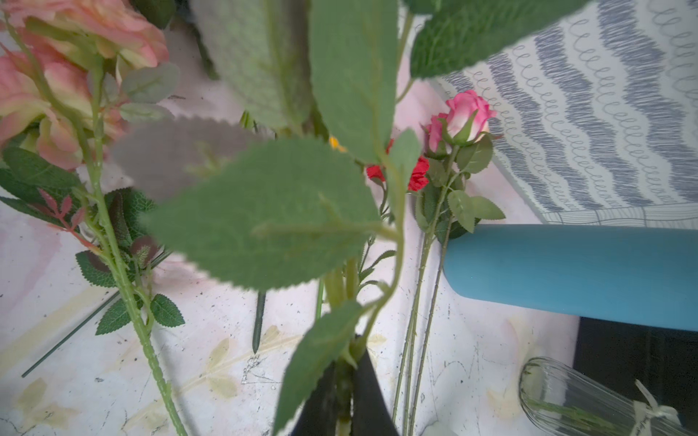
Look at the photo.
Find the real distance, not the image one, between the pink flower stem seen at (344,392) and the point at (313,399). No need to be exact.
The point at (313,399) lies at a distance from the pink flower stem seen at (344,392) of about 11 millimeters.

Please compute the straight-line distance between the point at (55,68) and the point at (506,135). No need to be exact.
The distance of the point at (55,68) from the point at (506,135) is about 531 millimeters.

The pink flower stem seen at (344,392) is how far from the camera? No need to be exact.
The range from the camera to the pink flower stem seen at (344,392) is 74 millimeters.

Which of the point at (55,68) and the point at (506,135) is the camera farther from?
Of the two, the point at (55,68) and the point at (506,135), the farther is the point at (506,135).

How much distance separates the camera from the point at (529,358)? No need to be exact.
From the viewpoint of this photo, the point at (529,358) is 434 millimeters away.

